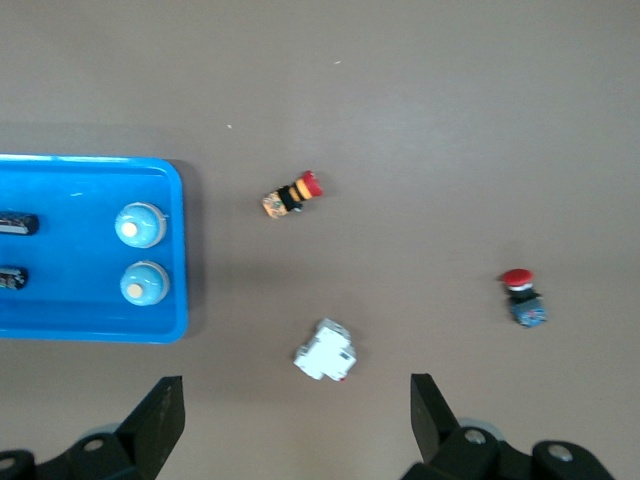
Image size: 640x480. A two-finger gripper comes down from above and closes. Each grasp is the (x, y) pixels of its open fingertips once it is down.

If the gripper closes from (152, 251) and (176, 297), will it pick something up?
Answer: No

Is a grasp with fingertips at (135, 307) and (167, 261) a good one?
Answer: Yes

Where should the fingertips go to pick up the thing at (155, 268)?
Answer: [[131, 257], [165, 305]]

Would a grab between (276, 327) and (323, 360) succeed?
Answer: No

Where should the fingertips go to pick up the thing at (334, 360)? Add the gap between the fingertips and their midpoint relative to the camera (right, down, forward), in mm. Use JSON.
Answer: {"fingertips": [[304, 334], [359, 354]], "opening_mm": 87, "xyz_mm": [14, 152, 571]}

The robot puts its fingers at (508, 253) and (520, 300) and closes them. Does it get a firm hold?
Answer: No

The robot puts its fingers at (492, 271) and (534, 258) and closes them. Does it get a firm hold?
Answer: No

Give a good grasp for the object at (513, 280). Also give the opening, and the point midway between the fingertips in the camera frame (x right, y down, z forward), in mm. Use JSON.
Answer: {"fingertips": [[500, 302], [541, 289]], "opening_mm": 59, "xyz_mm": [284, 78, 550]}

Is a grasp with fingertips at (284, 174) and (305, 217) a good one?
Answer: Yes

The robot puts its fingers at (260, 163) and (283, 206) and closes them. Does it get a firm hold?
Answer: No

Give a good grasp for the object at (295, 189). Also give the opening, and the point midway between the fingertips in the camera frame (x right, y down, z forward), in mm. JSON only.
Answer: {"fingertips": [[282, 177], [304, 215]], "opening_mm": 60, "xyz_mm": [-39, -61, 532]}

